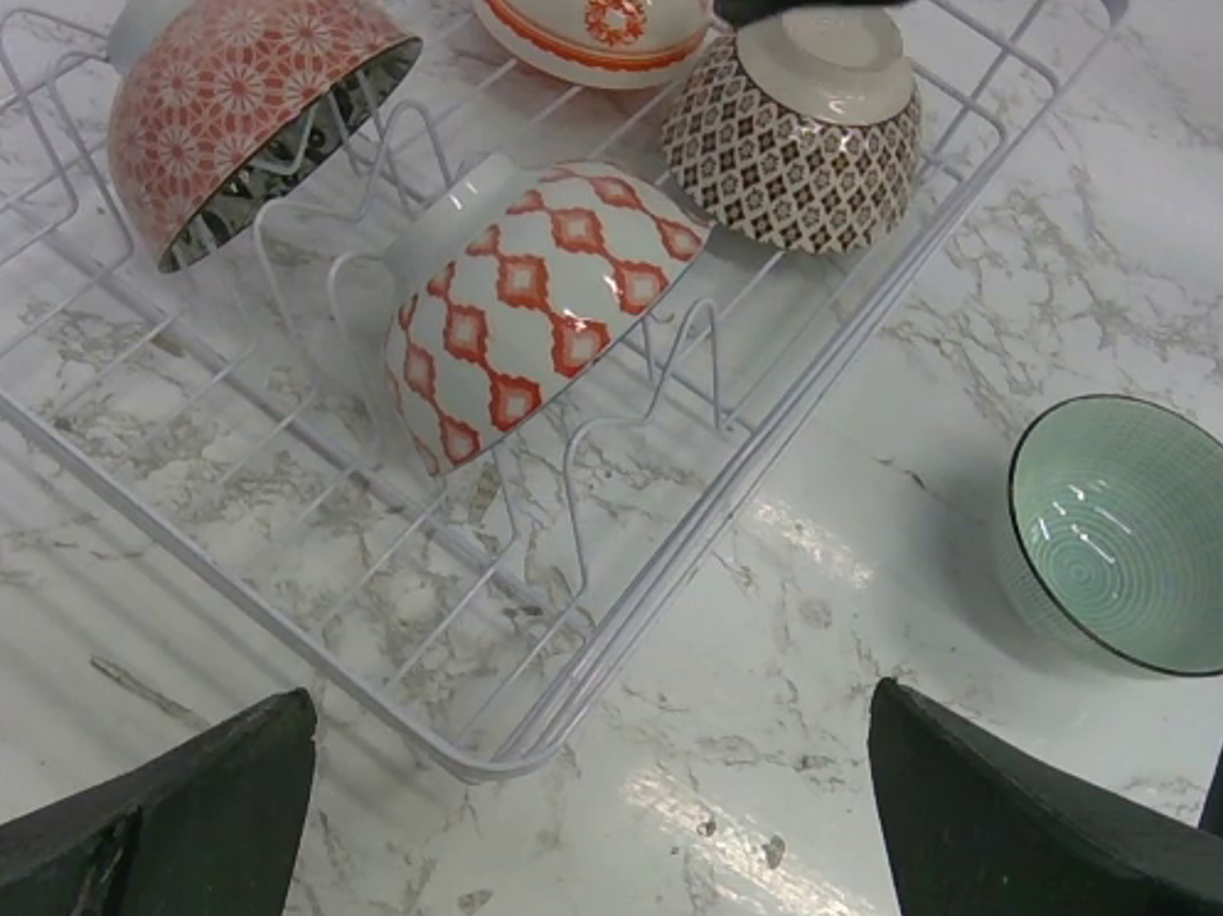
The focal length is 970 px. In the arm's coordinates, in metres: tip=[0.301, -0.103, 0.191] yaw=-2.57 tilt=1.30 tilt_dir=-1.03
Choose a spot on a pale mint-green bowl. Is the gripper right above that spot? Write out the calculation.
Pale mint-green bowl: pixel (1140, 550)
Spot straight below the gripper: (522, 875)
Offset right in the image ≈ 0.243 m
Offset up in the image ≈ 0.129 m
Image right, in the arm's axes = (cos(yaw), sin(yaw)) = (cos(-2.57), sin(-2.57)) = (-0.841, -0.541)
Image up, in the arm's axes = (-sin(yaw), cos(yaw)) = (0.541, -0.841)
Move = offset right × image right + offset up × image up = 0.243 × (-0.841, -0.541) + 0.129 × (0.541, -0.841) = (-0.135, -0.240) m
New position = tip + move = (0.301, -0.103) + (-0.135, -0.240) = (0.166, -0.343) m
Length of the move = √((-0.135)² + (-0.240)²) = 0.275 m
Lined up (within 0.02 m)? 0.275 ≥ 0.02, so no
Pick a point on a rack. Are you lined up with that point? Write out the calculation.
Rack: pixel (473, 602)
Spot straight below the gripper: (522, 875)
Offset right in the image ≈ -0.021 m
Offset up in the image ≈ 0.095 m
Image right, in the arm's axes = (cos(yaw), sin(yaw)) = (cos(-2.57), sin(-2.57)) = (-0.841, -0.541)
Image up, in the arm's axes = (-sin(yaw), cos(yaw)) = (0.541, -0.841)
Move = offset right × image right + offset up × image up = -0.021 × (-0.841, -0.541) + 0.095 × (0.541, -0.841) = (0.069, -0.069) m
New position = tip + move = (0.301, -0.103) + (0.069, -0.069) = (0.370, -0.172) m
Length of the move = √(0.069² + (-0.069)²) = 0.098 m
Lined up (within 0.02 m)? 0.098 ≥ 0.02, so no
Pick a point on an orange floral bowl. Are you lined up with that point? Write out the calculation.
Orange floral bowl: pixel (249, 89)
Spot straight below the gripper: (522, 875)
Offset right in the image ≈ -0.091 m
Offset up in the image ≈ 0.197 m
Image right, in the arm's axes = (cos(yaw), sin(yaw)) = (cos(-2.57), sin(-2.57)) = (-0.841, -0.541)
Image up, in the arm's axes = (-sin(yaw), cos(yaw)) = (0.541, -0.841)
Move = offset right × image right + offset up × image up = -0.091 × (-0.841, -0.541) + 0.197 × (0.541, -0.841) = (0.183, -0.116) m
New position = tip + move = (0.301, -0.103) + (0.183, -0.116) = (0.484, -0.219) m
Length of the move = √(0.183² + (-0.116)²) = 0.217 m
Lined up (within 0.02 m)? 0.217 ≥ 0.02, so no
